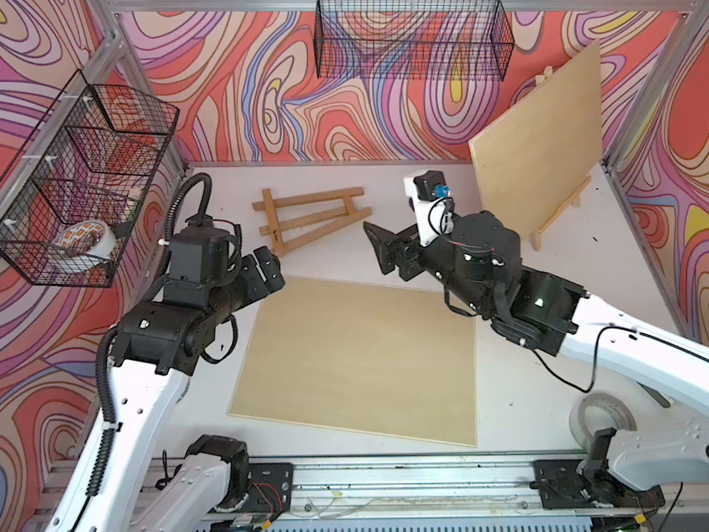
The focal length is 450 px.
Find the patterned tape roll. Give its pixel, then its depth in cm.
(97, 237), 72.8 cm
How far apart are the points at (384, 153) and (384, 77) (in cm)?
23.1
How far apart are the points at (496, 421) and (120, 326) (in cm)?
64.7
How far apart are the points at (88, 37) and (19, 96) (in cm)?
23.2
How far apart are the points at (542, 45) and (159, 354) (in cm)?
95.8
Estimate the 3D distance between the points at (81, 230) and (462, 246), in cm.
63.7
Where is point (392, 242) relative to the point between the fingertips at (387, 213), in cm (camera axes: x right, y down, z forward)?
0.5, 3.5, -9.2
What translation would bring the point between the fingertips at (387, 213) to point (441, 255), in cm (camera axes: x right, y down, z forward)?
6.5, 5.0, -10.4
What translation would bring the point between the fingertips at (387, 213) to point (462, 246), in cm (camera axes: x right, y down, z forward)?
7.4, 3.1, -19.0
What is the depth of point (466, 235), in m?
0.48
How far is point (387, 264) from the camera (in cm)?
59.2
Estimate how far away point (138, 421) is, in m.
0.42
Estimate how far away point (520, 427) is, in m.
0.81
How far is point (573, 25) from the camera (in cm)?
98.2
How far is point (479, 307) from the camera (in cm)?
52.9
